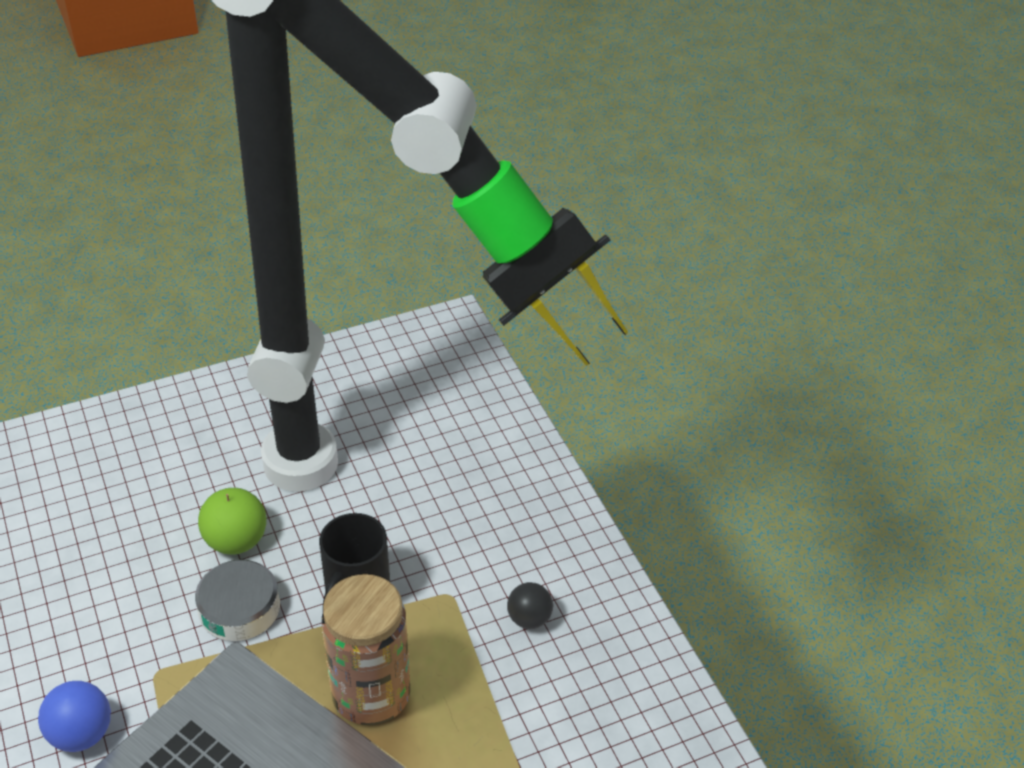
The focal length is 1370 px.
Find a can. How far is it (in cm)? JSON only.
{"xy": [237, 600], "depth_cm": 140.9}
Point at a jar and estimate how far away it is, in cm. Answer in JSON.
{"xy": [366, 649], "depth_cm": 125.3}
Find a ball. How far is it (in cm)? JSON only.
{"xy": [530, 605], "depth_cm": 140.1}
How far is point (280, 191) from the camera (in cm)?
128.0
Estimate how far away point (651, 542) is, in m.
2.522
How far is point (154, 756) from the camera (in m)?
1.305
